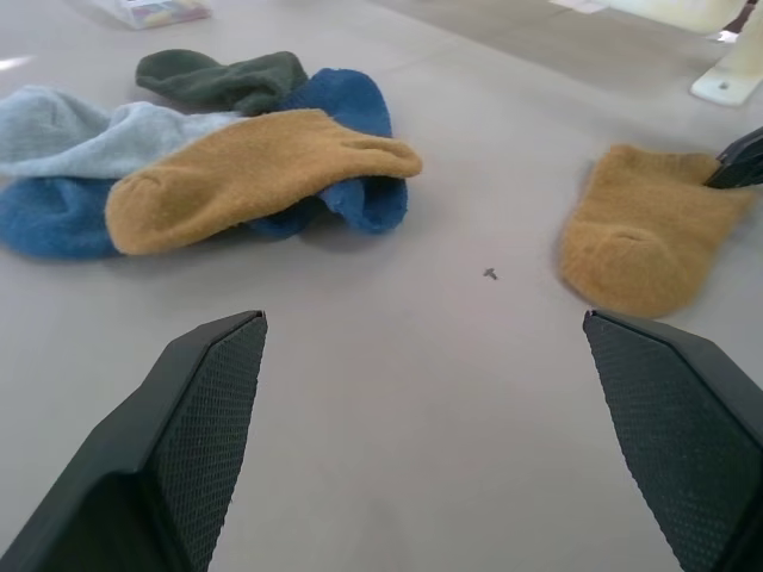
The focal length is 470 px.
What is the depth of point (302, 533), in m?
0.147
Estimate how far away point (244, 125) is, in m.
0.248
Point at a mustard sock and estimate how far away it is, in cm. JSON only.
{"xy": [647, 259], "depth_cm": 22.0}
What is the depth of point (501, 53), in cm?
46.8
